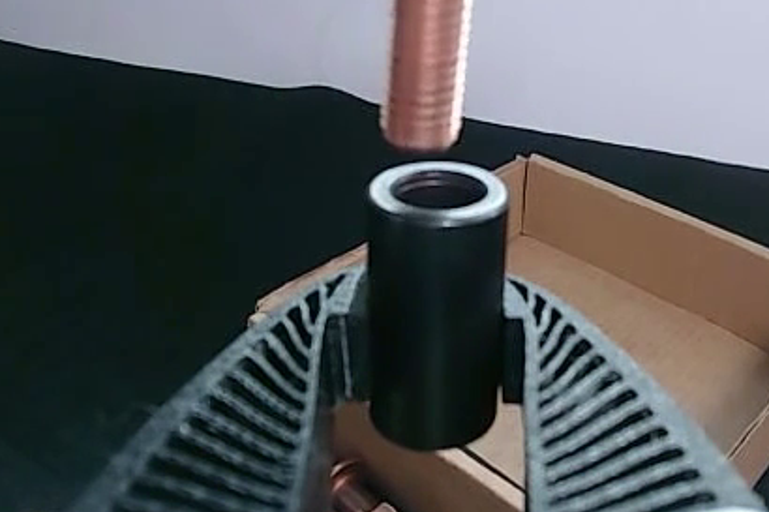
<question>Looking at the short black cylindrical sleeve at (436, 256), how wide is it? Reply in plain English.</question>
<answer>The short black cylindrical sleeve at (436, 256) measures 19 millimetres across.</answer>
<question>The short black cylindrical sleeve at (436, 256) length? Reply in plain English.</question>
<answer>Along its longest axis, the short black cylindrical sleeve at (436, 256) measures 42 millimetres.</answer>
